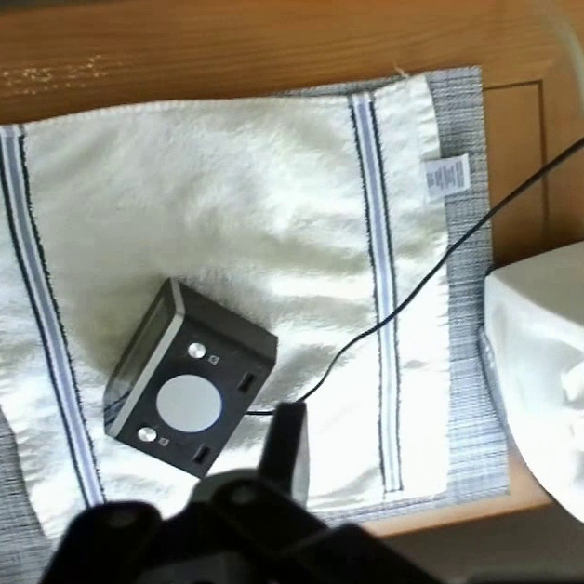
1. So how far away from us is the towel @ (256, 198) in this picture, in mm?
448
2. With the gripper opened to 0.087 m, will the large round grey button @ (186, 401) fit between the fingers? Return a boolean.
True
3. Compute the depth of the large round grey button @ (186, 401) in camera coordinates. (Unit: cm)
42.0
